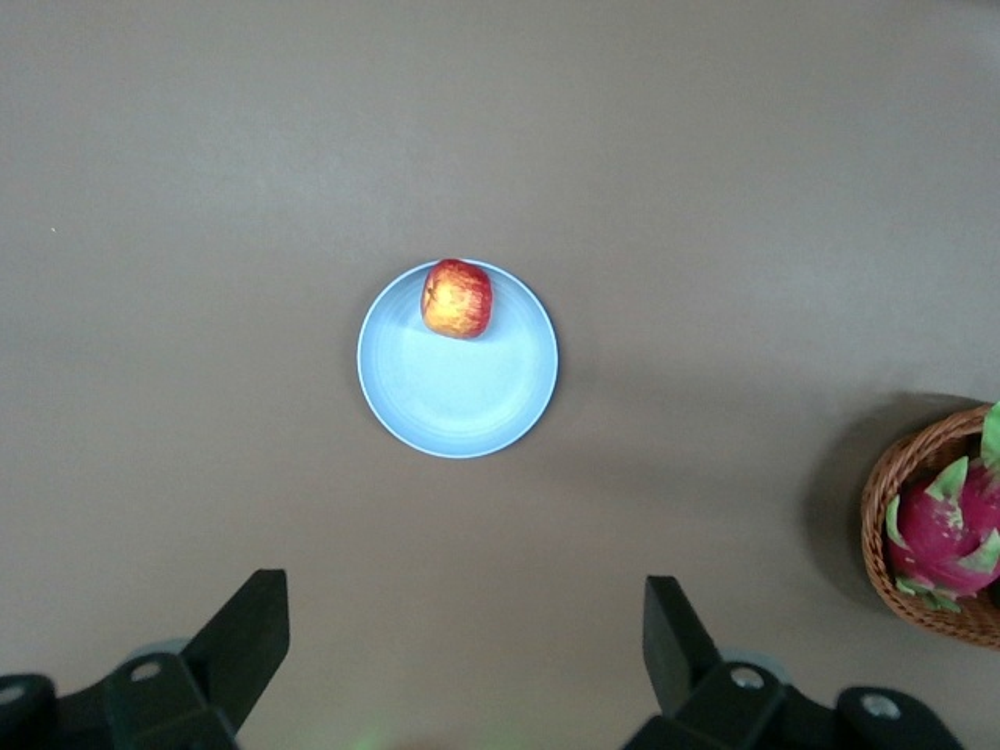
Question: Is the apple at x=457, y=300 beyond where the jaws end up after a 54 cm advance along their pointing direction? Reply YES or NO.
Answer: NO

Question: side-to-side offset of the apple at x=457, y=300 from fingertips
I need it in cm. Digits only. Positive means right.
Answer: -3.4

